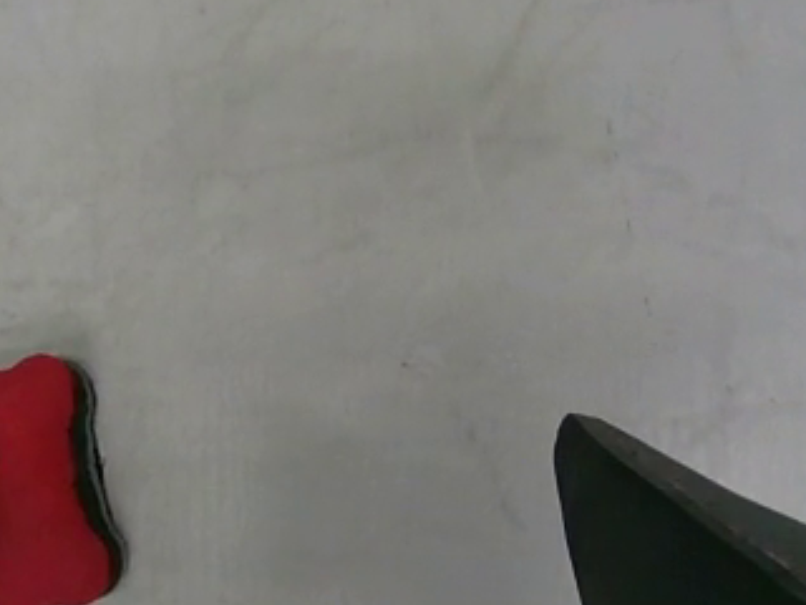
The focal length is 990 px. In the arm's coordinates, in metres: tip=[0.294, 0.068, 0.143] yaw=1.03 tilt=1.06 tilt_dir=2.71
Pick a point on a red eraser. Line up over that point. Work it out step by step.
Red eraser: at (54, 545)
Where the gripper would land: (359, 469)
Gap right in the image ≈ -0.080 m
Gap up in the image ≈ -0.020 m
Image right, in the arm's axes = (cos(yaw), sin(yaw)) = (cos(1.03), sin(1.03)) = (0.515, 0.857)
Image up, in the arm's axes = (-sin(yaw), cos(yaw)) = (-0.857, 0.515)
Move = gap right * image right + gap up * image up = -0.080 * (0.515, 0.857) + (-0.020) * (-0.857, 0.515) = (-0.024, -0.079) m
New position = tip + move = (0.294, 0.068) + (-0.024, -0.079) = (0.270, -0.011) m
Distance to move = sqrt((-0.024)^2 + (-0.079)^2) = 0.083 m
Already lined up (within 0.02 m)? 0.083 >= 0.02, so no
